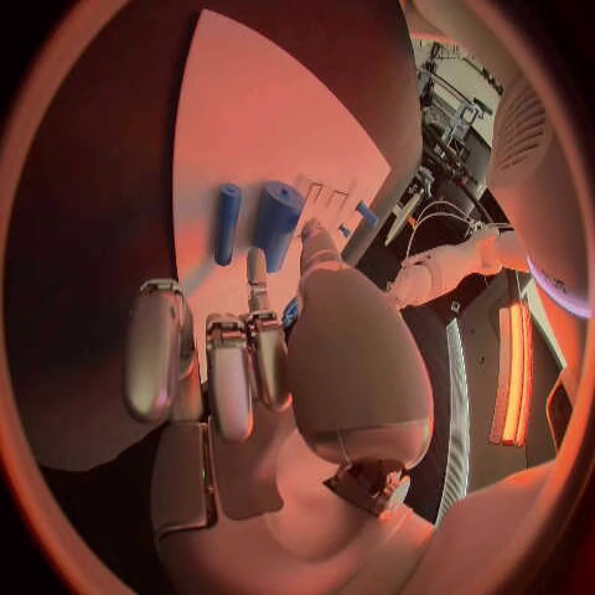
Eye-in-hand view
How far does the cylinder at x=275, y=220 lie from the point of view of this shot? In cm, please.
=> 12.0
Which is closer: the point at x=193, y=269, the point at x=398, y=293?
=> point at x=193, y=269
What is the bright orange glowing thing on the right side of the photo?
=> A glowing orange strip, like a light
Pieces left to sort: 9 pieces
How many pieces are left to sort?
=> There are 9 pieces left to sort.
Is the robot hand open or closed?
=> The robot hand is open.
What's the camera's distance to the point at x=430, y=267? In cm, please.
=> 38.3
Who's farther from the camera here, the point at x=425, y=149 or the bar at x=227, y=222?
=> point at x=425, y=149
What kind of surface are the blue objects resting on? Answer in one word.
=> Table
